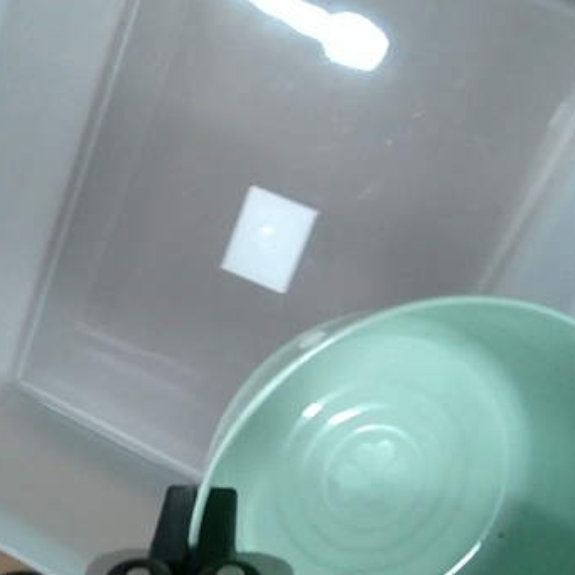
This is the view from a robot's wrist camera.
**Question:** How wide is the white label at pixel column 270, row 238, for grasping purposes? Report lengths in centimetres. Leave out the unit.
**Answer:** 3.6

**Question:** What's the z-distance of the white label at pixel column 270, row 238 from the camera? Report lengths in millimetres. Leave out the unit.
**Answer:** 331

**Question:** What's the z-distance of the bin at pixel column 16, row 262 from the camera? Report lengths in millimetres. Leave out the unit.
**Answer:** 339

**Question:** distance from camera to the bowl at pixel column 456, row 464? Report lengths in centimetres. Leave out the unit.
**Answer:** 19.4

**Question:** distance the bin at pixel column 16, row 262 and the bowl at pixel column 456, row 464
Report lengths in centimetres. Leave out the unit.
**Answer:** 24.2

